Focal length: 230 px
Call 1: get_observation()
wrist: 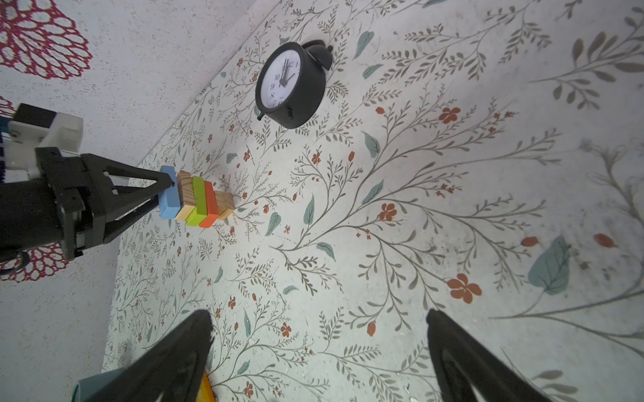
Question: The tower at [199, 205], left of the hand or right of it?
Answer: left

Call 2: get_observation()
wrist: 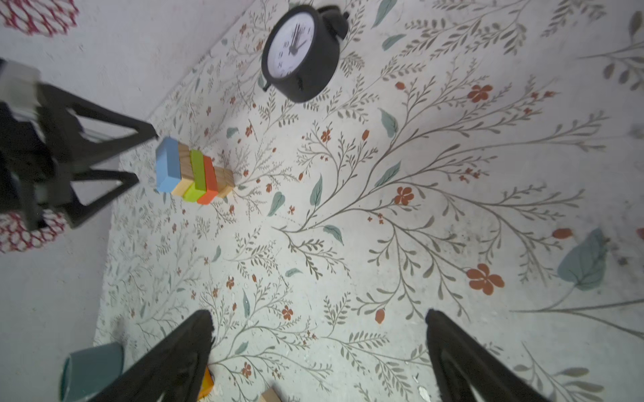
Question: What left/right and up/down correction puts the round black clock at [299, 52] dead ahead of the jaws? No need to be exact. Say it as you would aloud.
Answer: two centimetres left; eleven centimetres up

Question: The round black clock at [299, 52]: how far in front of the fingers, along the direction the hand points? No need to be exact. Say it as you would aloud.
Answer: twenty-three centimetres

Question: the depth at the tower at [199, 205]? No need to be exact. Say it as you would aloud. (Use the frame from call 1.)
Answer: thirty centimetres

